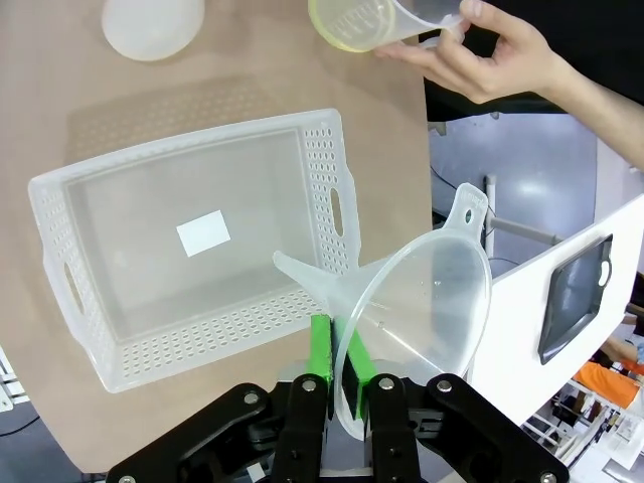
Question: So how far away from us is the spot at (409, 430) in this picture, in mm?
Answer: 81 millimeters

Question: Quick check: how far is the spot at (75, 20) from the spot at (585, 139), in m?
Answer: 3.079 meters

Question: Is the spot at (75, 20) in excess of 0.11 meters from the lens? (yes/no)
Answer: yes

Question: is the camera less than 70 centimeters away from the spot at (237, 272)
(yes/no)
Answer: yes

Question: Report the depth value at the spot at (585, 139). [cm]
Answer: 224.0 centimeters

